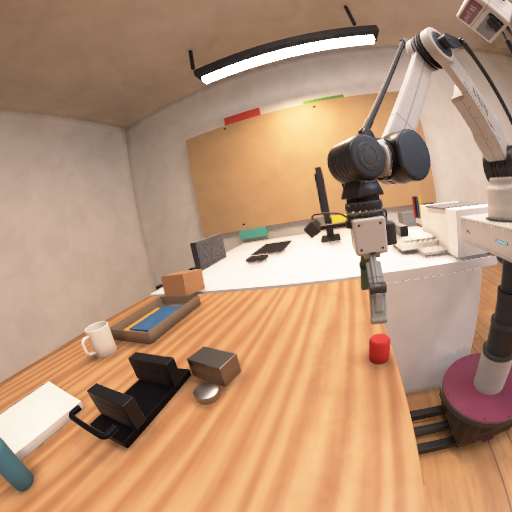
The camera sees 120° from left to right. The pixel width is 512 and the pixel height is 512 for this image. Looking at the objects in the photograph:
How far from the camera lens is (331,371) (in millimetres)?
437

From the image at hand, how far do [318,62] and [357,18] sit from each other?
85.1 centimetres

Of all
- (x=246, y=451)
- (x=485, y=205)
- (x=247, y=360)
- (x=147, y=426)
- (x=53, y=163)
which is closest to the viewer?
(x=246, y=451)

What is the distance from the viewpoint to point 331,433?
0.288 m

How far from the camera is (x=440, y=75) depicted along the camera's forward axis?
6.132 feet

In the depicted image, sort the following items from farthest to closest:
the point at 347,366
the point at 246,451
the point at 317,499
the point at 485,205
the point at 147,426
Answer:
the point at 485,205 > the point at 347,366 > the point at 147,426 > the point at 246,451 > the point at 317,499

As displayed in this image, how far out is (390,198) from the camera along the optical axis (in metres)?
2.453

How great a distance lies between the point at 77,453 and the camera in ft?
0.836

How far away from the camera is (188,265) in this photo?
3.526 m

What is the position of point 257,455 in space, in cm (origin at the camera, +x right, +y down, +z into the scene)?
(0.2, 29.0, 27.4)

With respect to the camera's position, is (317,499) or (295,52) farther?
(295,52)

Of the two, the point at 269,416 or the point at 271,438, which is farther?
the point at 269,416

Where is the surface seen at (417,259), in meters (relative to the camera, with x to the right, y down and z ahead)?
(0.789, 0.017, 1.020)

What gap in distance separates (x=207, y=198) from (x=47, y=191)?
2.095 m

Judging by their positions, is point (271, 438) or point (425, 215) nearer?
point (271, 438)

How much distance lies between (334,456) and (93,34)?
2.793 meters

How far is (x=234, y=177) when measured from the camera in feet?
9.659

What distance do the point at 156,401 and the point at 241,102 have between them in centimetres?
326.7

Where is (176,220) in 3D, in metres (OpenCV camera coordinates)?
(-1.155, -0.516, 3.415)

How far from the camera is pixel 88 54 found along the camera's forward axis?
4.472ft

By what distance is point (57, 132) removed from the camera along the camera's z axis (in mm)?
2142

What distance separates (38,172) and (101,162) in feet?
3.535

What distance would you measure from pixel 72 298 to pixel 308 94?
3769 millimetres
